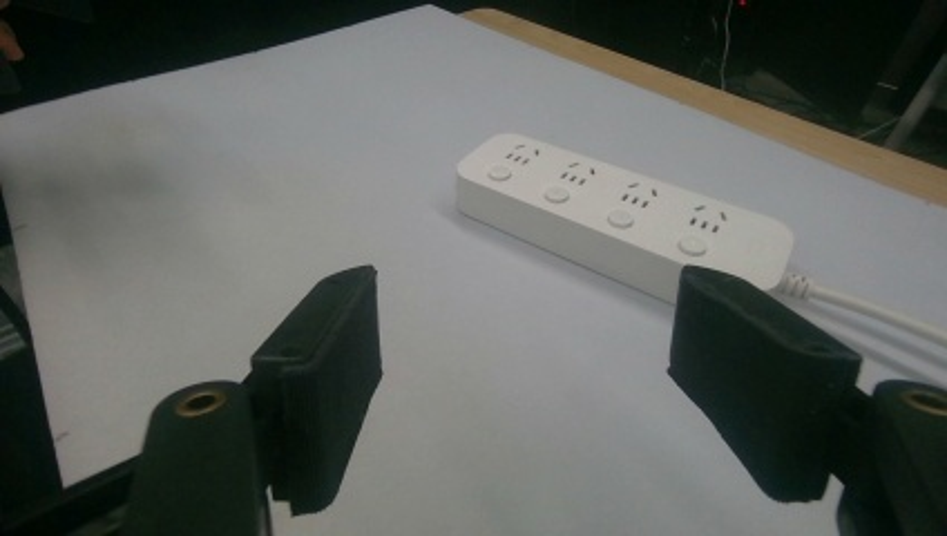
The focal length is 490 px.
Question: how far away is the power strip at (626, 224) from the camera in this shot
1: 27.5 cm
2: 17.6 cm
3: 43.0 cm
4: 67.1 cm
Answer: 1

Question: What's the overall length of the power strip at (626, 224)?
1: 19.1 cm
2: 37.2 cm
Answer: 1

